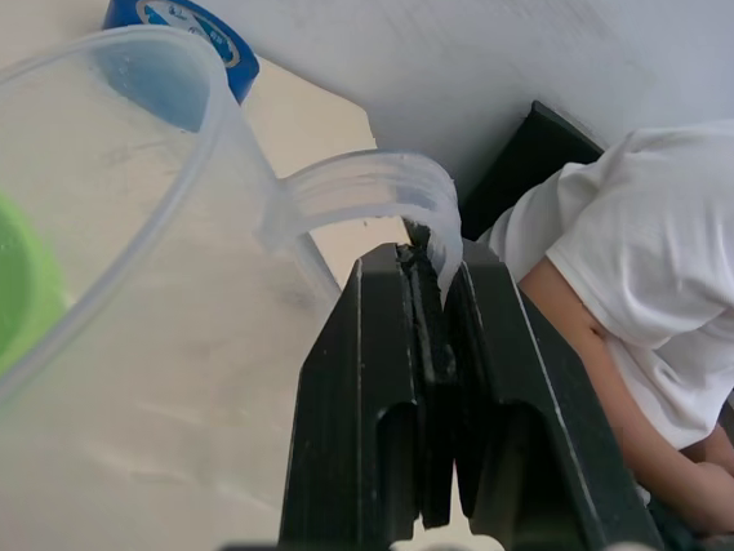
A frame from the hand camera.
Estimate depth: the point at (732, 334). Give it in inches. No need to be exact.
About 22 inches from the camera.
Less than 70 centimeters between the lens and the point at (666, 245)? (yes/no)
Yes
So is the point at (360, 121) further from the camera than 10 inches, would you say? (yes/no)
Yes
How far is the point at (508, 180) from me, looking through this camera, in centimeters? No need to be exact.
Maybe 80 centimeters.
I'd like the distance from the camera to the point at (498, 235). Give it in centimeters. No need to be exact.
Estimated at 72 centimeters.
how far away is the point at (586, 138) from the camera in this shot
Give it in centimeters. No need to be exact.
That's 77 centimeters.
